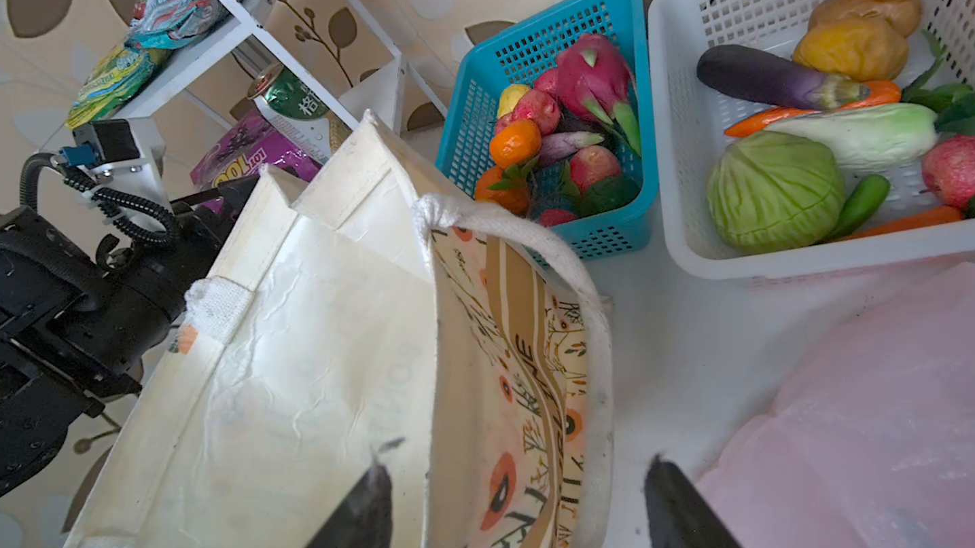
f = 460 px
What distance is the pink bag at pixel (914, 485) from the robot's fingertips? Answer in inches. Digits only.
Answer: 11.1
